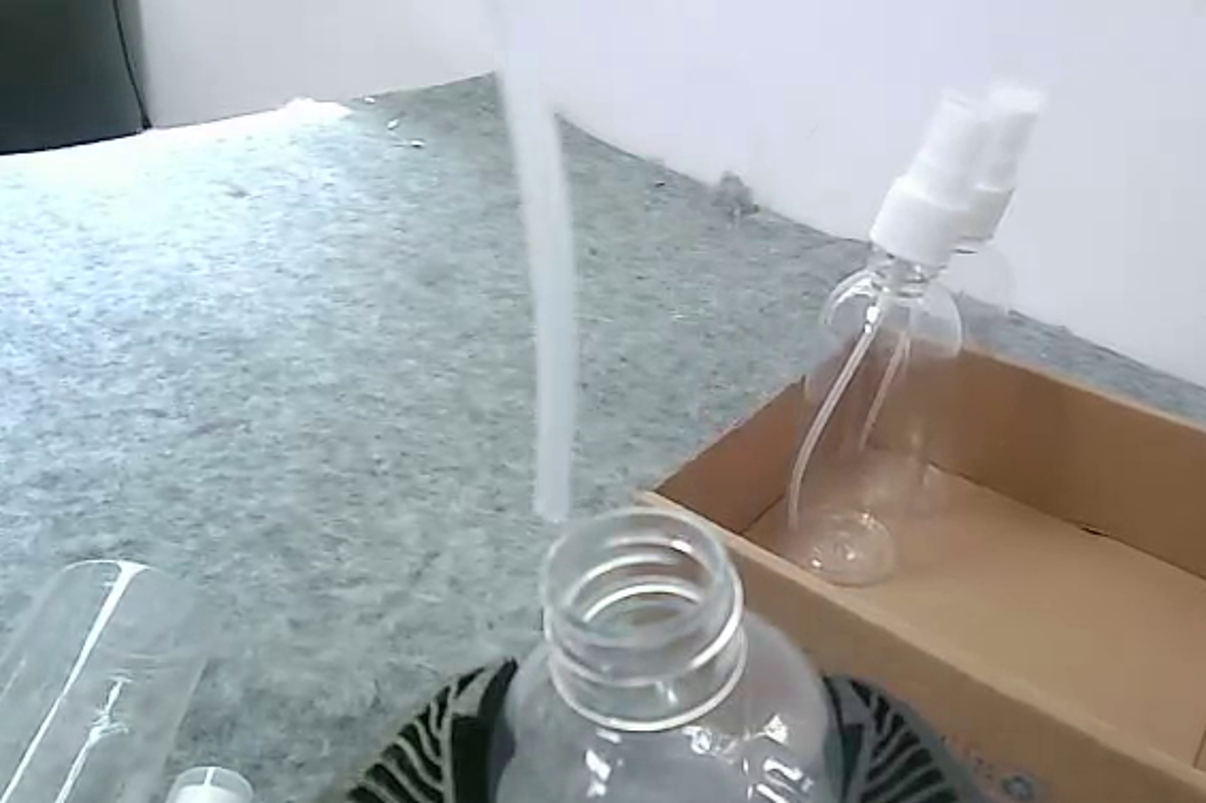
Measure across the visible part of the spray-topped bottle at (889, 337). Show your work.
True size ≈ 4.1 cm
Endpoints: (820, 323), (958, 352)
Size in pixels = √((958 - 820)² + (352 - 323)²) = 141 px
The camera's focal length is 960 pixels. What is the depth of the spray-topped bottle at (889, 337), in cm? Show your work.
Depth = focal length × true size / size in pixels = 960 × 4.1 / 141 = 27.9 cm
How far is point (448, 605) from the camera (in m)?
0.29
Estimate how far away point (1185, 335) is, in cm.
44.7
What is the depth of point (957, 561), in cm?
32.6
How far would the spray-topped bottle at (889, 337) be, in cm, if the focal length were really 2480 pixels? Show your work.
Depth = focal length × true size / size in pixels = 2480 × 4.1 / 141 = 72.1 cm
